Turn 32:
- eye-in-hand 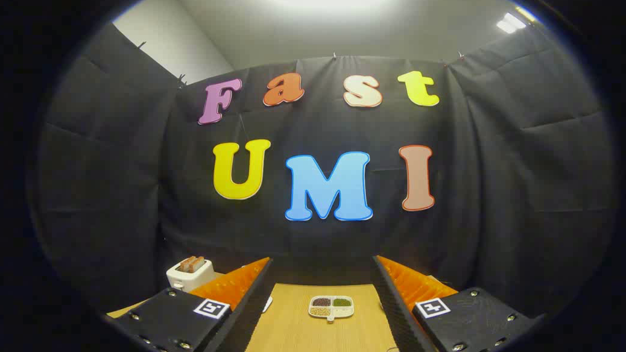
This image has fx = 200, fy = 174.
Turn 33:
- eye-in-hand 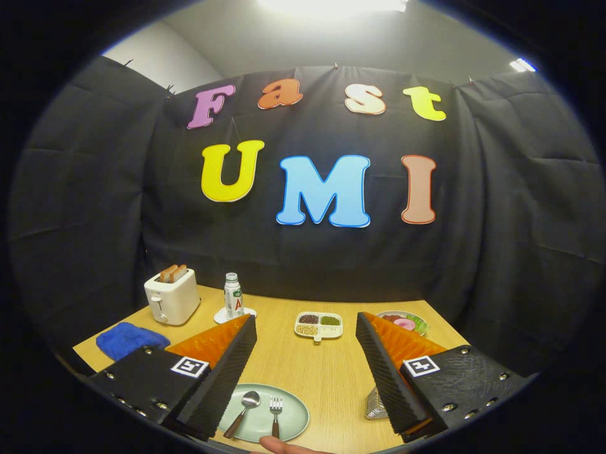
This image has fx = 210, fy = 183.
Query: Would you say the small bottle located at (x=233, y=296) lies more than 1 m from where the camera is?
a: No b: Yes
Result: a
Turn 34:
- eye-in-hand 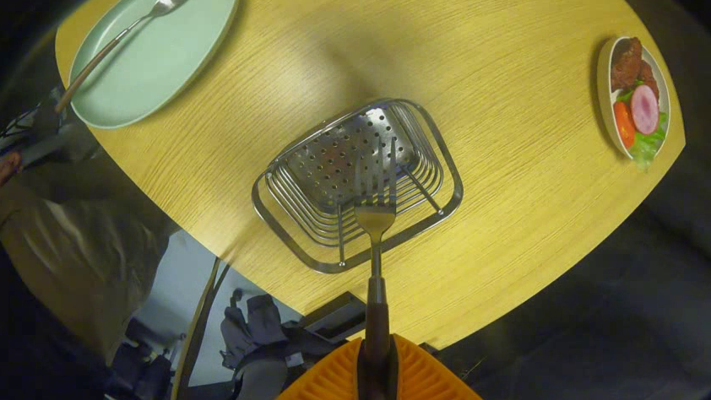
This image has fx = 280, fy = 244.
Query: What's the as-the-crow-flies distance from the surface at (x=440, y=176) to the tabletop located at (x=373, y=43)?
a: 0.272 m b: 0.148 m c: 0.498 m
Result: b
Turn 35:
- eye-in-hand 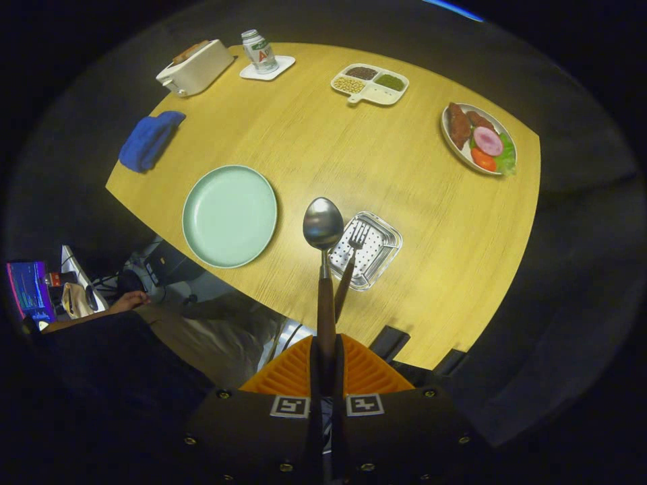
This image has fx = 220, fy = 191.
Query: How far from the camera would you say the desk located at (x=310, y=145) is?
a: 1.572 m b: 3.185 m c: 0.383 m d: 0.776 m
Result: c
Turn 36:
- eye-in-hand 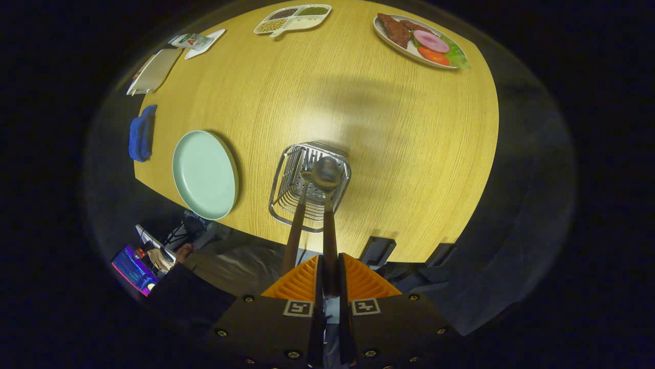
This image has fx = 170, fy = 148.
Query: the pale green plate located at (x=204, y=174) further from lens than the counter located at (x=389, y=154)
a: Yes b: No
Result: a
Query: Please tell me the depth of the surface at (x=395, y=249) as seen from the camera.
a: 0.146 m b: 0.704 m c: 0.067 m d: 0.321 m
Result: d
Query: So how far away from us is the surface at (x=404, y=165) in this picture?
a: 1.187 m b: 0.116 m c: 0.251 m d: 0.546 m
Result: c
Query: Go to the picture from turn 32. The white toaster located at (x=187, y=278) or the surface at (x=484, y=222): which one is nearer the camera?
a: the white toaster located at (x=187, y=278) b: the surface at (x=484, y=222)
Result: a
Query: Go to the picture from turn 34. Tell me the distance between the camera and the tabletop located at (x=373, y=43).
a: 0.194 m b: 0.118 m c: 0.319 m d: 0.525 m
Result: a
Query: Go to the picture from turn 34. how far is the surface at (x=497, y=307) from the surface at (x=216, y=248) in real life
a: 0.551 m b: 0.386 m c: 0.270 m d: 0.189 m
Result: b
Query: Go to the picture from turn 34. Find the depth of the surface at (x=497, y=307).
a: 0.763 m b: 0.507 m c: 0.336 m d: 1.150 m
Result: c
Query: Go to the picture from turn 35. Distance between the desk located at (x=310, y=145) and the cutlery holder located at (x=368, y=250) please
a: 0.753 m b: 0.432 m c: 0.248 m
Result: c
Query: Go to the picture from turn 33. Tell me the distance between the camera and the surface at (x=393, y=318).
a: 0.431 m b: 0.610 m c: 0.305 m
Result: b
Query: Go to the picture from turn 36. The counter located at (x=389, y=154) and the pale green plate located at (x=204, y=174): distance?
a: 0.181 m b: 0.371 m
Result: b
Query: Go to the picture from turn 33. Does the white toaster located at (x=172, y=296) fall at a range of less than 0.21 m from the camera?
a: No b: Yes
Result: a
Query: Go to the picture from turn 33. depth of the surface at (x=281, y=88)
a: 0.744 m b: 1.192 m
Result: a
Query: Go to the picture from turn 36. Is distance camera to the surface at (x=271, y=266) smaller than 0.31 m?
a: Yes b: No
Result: b
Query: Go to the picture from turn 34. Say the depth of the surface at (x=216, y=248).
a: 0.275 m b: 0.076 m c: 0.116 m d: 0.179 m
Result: a
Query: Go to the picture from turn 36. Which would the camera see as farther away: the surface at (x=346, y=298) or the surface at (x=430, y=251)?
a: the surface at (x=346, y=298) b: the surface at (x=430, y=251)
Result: b
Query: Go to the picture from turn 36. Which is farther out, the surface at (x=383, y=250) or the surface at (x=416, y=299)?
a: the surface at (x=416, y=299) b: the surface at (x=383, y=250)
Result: b
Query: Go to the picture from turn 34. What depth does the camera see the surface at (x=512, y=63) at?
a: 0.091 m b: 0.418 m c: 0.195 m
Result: c
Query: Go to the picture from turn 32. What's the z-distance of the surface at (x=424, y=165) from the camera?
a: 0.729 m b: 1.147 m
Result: a
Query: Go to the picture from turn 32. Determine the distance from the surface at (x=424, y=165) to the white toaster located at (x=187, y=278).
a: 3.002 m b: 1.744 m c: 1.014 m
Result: c
